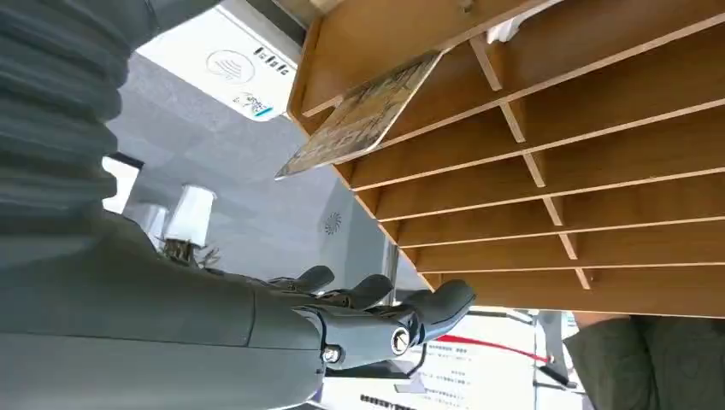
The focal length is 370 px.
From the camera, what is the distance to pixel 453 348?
5.554 meters

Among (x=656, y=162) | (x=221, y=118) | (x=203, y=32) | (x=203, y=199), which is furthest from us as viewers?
(x=203, y=199)

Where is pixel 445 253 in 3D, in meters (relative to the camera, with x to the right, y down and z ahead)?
(0.054, 0.030, 0.245)

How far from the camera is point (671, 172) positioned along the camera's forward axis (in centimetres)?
13.5

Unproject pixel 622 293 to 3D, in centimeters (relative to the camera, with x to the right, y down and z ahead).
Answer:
(13.8, 4.6, 19.4)

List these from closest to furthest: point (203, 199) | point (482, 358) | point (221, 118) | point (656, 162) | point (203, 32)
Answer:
point (656, 162) < point (203, 32) < point (221, 118) < point (203, 199) < point (482, 358)

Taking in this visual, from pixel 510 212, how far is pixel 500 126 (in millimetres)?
55

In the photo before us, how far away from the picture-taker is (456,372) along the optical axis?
5.406m

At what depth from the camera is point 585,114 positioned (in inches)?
5.50

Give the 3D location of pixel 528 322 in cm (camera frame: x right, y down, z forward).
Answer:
(257.5, 179.1, 572.4)

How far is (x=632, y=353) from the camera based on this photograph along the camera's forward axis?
661 mm

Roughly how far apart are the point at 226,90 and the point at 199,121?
1863 millimetres

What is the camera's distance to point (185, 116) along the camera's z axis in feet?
6.167

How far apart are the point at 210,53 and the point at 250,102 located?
4.6 cm

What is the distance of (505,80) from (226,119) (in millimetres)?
1918

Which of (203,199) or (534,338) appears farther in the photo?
(534,338)

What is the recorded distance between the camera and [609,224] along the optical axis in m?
0.164

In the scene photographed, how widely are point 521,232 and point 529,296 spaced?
60mm

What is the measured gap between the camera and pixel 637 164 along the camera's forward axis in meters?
0.144

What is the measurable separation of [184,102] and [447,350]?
5.153 m

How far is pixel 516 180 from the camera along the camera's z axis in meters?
0.177
